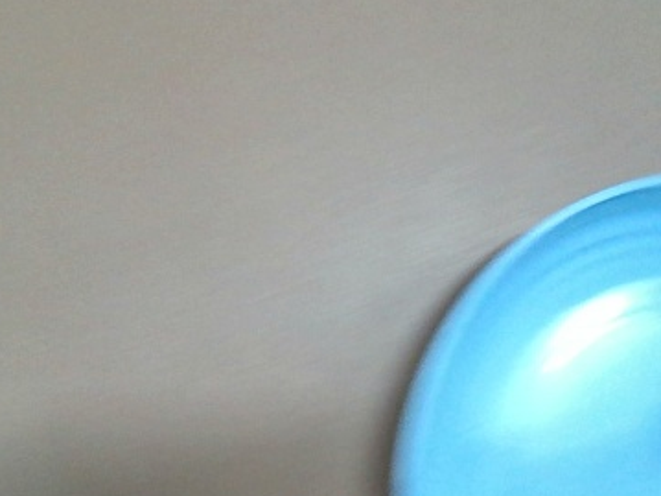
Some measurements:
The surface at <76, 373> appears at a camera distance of 0.22 metres.
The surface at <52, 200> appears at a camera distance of 0.23 metres.
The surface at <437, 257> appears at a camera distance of 0.23 metres.
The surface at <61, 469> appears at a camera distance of 0.21 metres.
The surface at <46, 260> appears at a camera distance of 0.22 metres.
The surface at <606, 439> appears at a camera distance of 0.22 metres.
